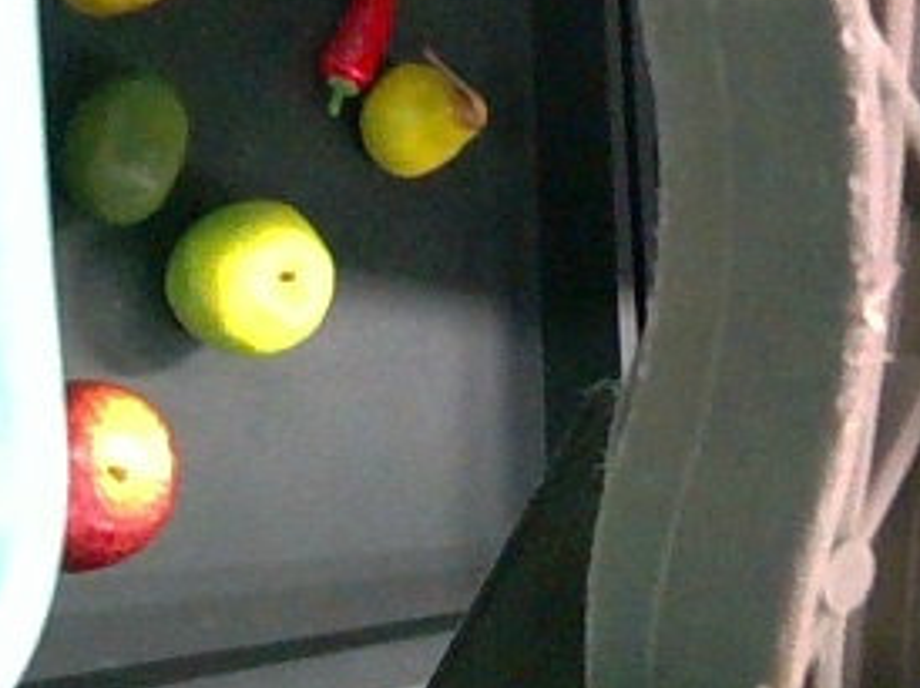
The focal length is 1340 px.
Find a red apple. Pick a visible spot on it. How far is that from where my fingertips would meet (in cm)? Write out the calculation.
Where the fingertips would meet: at (693, 431), depth ≈ 10.2 cm
Red apple: at (125, 484), depth ≈ 56.2 cm
Ahead = object depth − fingertip depth = 56.2 − 10.2 = 46.0 cm
Right of the fingertips ≈ -19.8 cm
Down from the fingertips ≈ 12.0 cm
Total distance = √(ahead² + right² + down²) = √(46.0² + (-19.8)² + 12.0²) = 51.5 cm
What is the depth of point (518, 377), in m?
0.941
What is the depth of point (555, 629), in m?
0.073
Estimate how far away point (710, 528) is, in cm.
6.2
